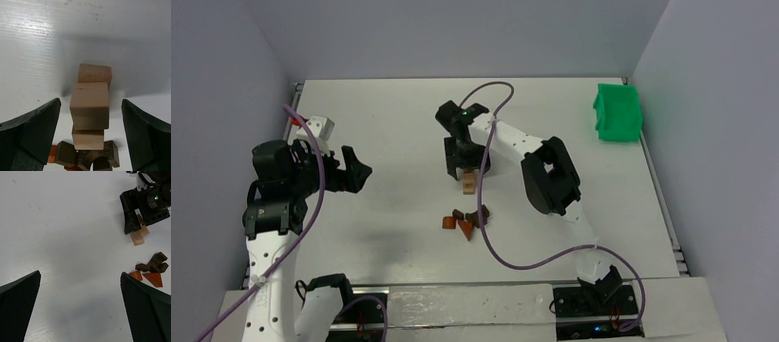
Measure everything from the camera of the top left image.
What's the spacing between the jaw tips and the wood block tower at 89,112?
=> 44 millimetres away.
